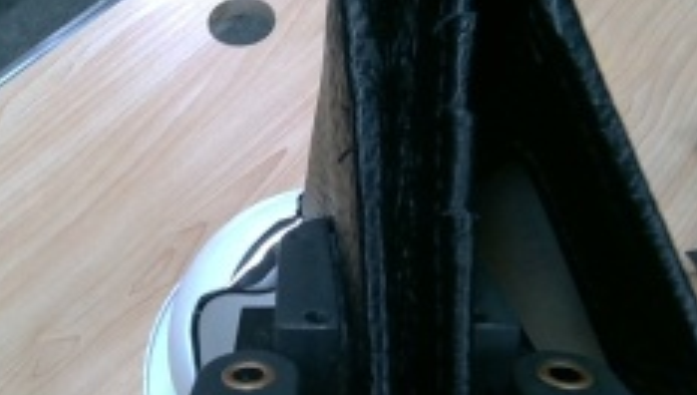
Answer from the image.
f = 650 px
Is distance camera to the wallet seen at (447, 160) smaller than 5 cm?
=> no
